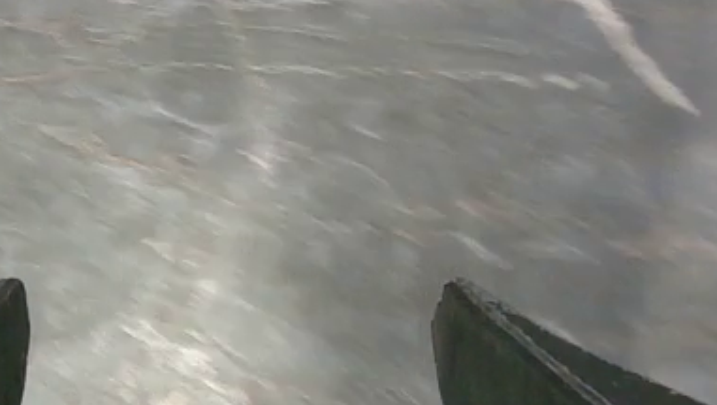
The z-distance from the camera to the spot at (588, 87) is 204 millimeters.
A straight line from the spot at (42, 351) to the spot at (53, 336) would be 6 millimeters long.
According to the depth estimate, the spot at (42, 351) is 228 millimeters from the camera.
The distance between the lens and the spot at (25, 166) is 230 millimeters.
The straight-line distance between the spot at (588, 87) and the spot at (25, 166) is 155 millimeters.
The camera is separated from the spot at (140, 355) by 223 millimeters.
